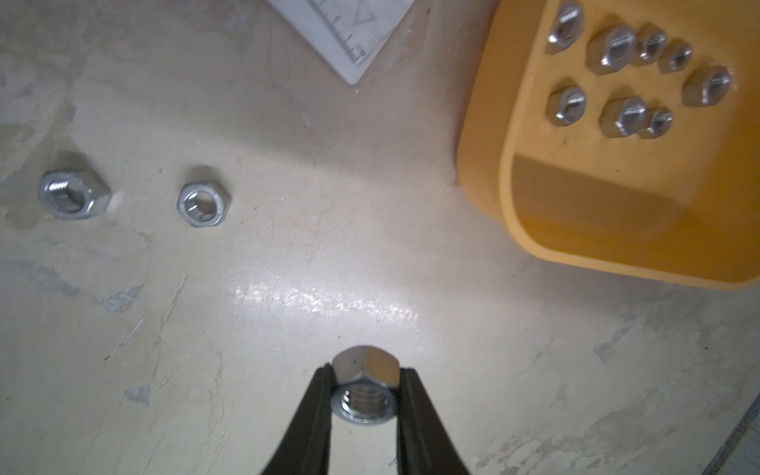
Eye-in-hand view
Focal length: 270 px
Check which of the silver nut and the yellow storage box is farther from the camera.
the yellow storage box
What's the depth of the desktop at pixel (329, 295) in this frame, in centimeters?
19.2cm
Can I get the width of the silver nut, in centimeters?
1.9cm
